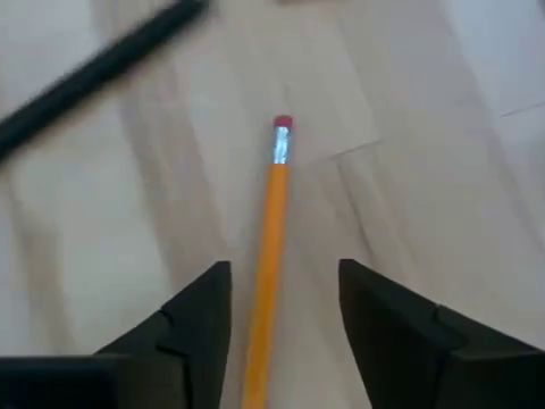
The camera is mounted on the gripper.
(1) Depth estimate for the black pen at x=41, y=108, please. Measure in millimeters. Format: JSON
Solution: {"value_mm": 129}
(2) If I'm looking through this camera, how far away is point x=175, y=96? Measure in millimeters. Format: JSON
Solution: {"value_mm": 140}
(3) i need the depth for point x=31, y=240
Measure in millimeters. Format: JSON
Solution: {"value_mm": 126}
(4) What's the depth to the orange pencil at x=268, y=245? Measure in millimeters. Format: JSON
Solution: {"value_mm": 134}
